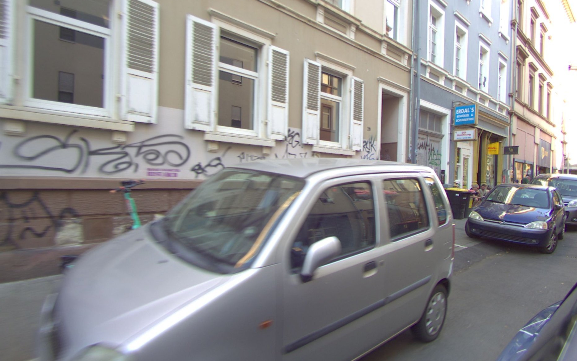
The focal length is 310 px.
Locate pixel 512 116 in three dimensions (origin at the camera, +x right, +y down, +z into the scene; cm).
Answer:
(1207, -331, 1673)

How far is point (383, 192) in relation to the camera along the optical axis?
8.04 ft

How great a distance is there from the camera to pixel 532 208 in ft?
22.9

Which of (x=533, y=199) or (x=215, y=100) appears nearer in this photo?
(x=215, y=100)

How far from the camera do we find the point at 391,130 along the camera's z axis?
9995 millimetres

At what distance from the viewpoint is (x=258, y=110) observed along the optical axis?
6267 mm

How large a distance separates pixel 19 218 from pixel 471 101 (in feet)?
48.7

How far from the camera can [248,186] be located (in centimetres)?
215

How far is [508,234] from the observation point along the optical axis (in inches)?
269

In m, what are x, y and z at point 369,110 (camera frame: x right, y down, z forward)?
(2.22, -1.85, 8.46)

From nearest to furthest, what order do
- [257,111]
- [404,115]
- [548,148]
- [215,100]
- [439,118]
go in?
[215,100]
[257,111]
[404,115]
[439,118]
[548,148]

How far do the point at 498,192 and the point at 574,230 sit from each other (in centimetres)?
414

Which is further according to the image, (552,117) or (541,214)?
(552,117)

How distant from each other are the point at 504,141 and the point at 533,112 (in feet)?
21.0

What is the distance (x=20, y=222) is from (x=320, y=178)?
4018 millimetres

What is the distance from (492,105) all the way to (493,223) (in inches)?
394

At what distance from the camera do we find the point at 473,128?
13.8 meters

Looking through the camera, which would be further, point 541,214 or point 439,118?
point 439,118

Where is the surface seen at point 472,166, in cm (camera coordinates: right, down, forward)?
(815, -59, 1379)

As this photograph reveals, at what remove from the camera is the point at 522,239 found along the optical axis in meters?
6.67

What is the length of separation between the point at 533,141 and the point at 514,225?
17207 mm

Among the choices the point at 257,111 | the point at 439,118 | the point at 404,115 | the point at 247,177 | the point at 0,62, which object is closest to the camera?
the point at 247,177

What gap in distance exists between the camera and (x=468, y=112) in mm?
11365
